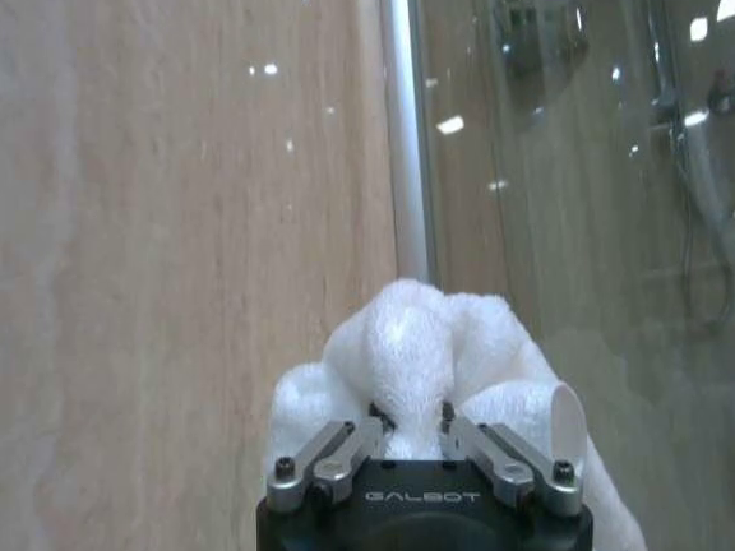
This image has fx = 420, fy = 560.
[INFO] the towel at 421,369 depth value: 0.18 m.
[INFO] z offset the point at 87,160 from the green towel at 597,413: No green towel in this image.
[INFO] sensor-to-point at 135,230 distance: 0.28 m.
